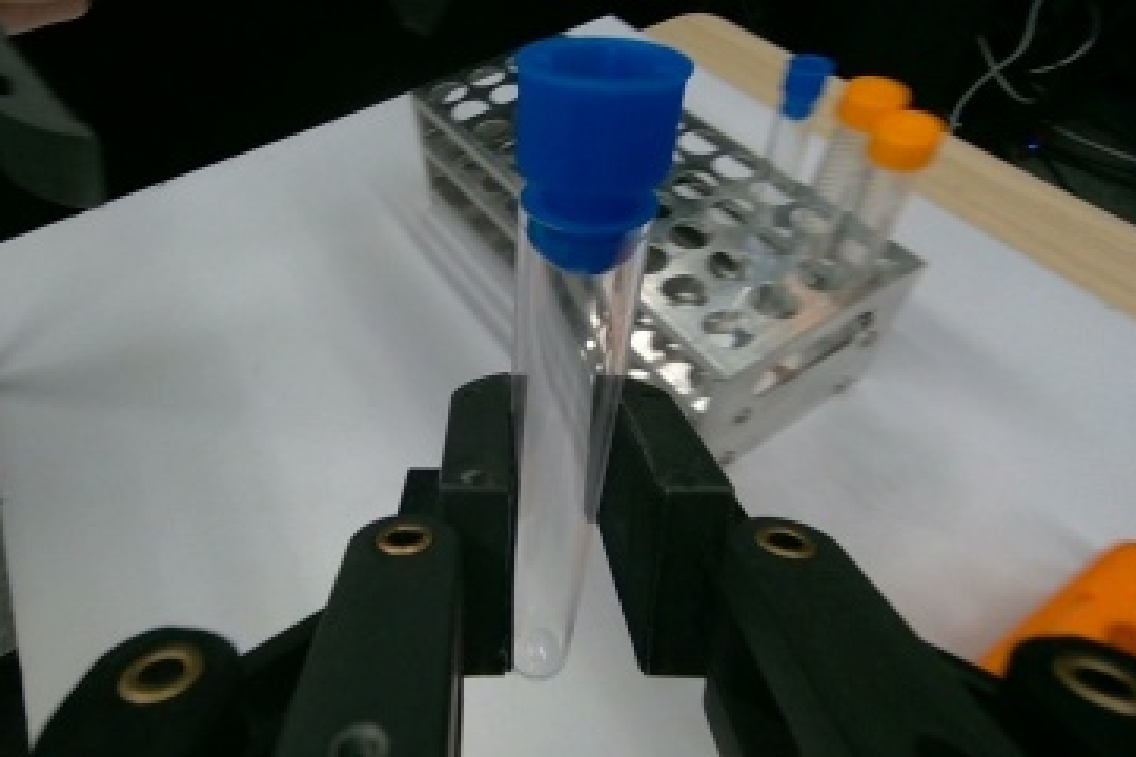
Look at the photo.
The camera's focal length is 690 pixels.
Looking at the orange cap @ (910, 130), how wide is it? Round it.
2cm.
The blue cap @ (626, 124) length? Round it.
2cm.
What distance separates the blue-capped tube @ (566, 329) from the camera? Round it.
7cm.
